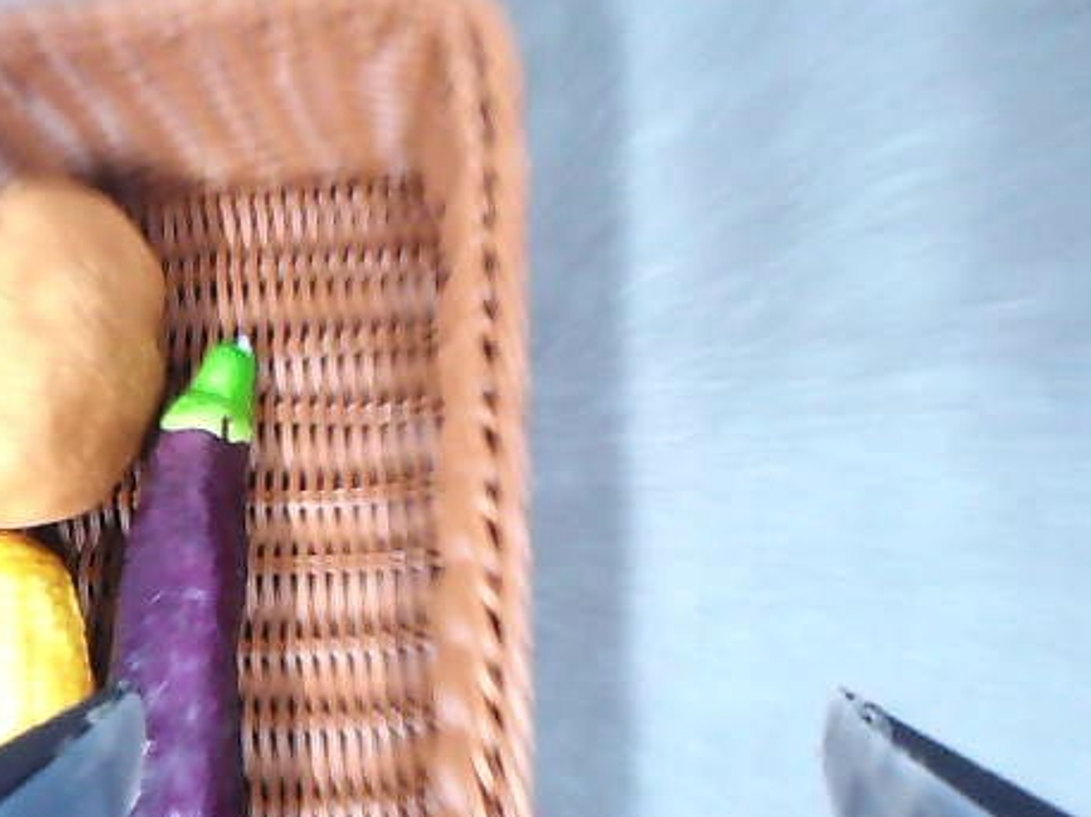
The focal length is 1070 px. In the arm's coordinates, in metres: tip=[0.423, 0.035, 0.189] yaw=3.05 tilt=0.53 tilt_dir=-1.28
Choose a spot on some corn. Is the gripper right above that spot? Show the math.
Corn: at (3, 656)
Where the gripper would land: (628, 670)
Offset right in the image ≈ -0.152 m
Offset up in the image ≈ 0.003 m
Image right, in the arm's axes = (cos(yaw), sin(yaw)) = (cos(3.05), sin(3.05)) = (-0.996, 0.091)
Image up, in the arm's axes = (-sin(yaw), cos(yaw)) = (-0.091, -0.996)
Move = offset right · image right + offset up · image up = -0.152 · (-0.996, 0.091) + 0.003 · (-0.091, -0.996) = (0.151, -0.017) m
New position = tip + move = (0.423, 0.035) + (0.151, -0.017) = (0.574, 0.018) m
Length of the move = √(0.151² + (-0.017)²) = 0.152 m
Lined up (within 0.02 m)? 0.152 ≥ 0.02, so no
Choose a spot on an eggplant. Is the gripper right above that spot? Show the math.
Eggplant: at (189, 675)
Where the gripper would land: (628, 670)
Offset right in the image ≈ -0.102 m
Offset up in the image ≈ -0.001 m
Image right, in the arm's axes = (cos(yaw), sin(yaw)) = (cos(3.05), sin(3.05)) = (-0.996, 0.091)
Image up, in the arm's axes = (-sin(yaw), cos(yaw)) = (-0.091, -0.996)
Move = offset right · image right + offset up · image up = -0.102 · (-0.996, 0.091) + (-0.001) · (-0.091, -0.996) = (0.102, -0.008) m
New position = tip + move = (0.423, 0.035) + (0.102, -0.008) = (0.525, 0.027) m
Length of the move = √(0.102² + (-0.008)²) = 0.102 m
Lined up (within 0.02 m)? 0.102 ≥ 0.02, so no
